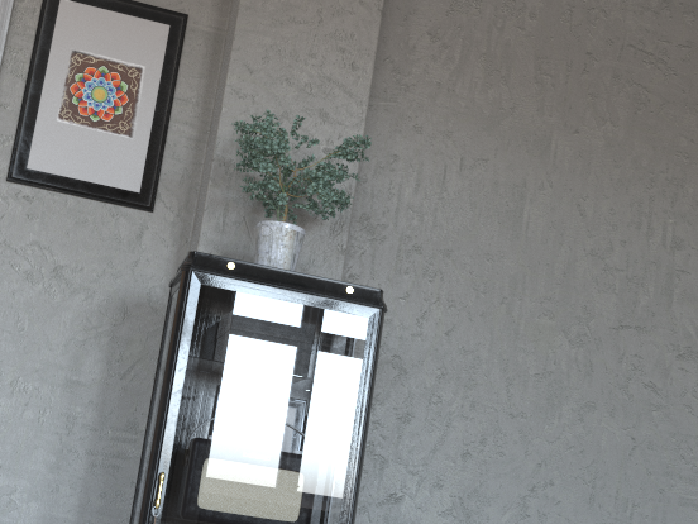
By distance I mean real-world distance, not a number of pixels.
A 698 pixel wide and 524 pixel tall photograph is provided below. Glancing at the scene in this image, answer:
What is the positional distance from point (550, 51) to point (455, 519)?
1706 millimetres

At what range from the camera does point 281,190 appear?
133 inches

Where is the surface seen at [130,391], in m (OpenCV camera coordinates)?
(-0.68, 0.41, 3.47)

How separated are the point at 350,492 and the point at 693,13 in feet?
7.94

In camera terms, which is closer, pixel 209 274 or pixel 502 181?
pixel 209 274

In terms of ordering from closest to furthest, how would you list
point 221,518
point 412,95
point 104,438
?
point 221,518, point 104,438, point 412,95

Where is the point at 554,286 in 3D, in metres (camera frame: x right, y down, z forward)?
(0.72, 0.09, 3.95)

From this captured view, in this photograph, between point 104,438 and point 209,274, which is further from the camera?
point 104,438

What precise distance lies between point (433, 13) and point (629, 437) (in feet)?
5.37

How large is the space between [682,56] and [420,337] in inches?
59.4

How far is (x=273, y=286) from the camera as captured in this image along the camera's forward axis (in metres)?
3.02

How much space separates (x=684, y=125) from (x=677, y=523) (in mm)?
1454

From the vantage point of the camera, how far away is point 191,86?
3712 millimetres

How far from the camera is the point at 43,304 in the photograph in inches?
136

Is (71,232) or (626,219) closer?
(71,232)

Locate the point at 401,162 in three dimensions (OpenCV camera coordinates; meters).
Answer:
(0.18, -0.34, 3.87)

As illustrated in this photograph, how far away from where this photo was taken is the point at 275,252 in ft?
10.3

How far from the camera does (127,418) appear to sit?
345 cm

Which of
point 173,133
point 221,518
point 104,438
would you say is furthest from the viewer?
point 173,133

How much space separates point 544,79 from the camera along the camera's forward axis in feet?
13.4

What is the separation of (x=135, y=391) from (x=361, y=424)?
0.84 m

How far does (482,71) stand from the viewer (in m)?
4.02

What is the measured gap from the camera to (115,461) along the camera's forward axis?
3418 millimetres
